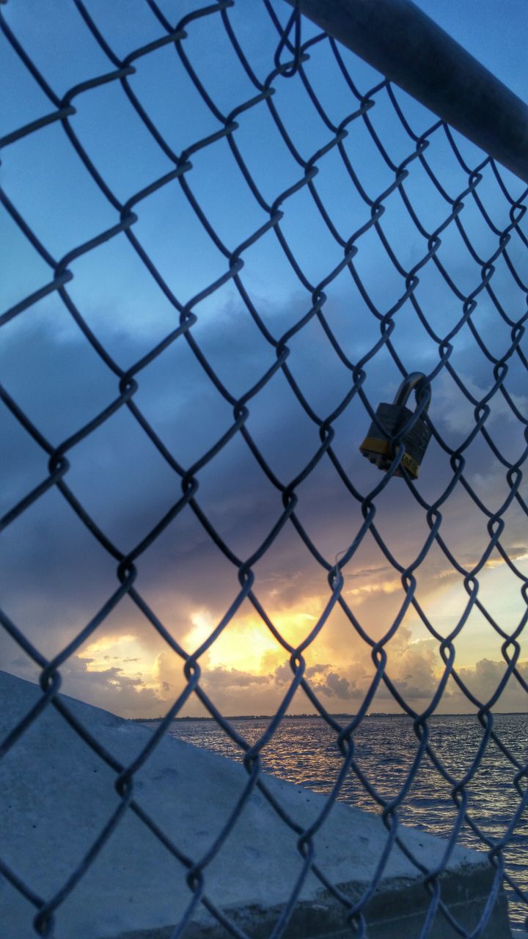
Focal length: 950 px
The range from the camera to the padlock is sixty-one centimetres.
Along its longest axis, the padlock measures seven centimetres.
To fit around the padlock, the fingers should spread four centimetres.
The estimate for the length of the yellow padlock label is four centimetres.
